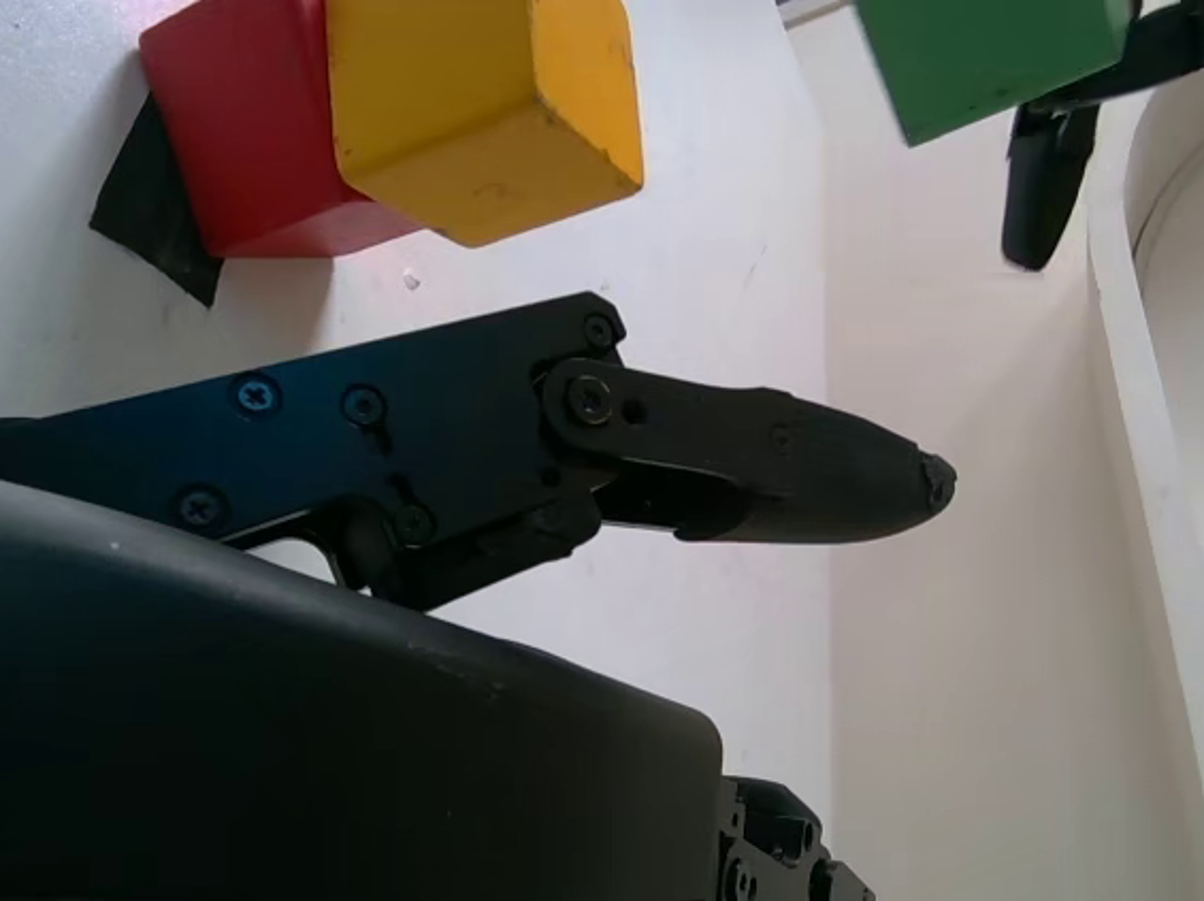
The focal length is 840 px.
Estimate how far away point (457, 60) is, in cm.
15.4
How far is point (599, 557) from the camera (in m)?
0.34
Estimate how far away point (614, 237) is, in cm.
39.1
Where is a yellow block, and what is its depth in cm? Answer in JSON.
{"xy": [486, 116], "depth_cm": 15.2}
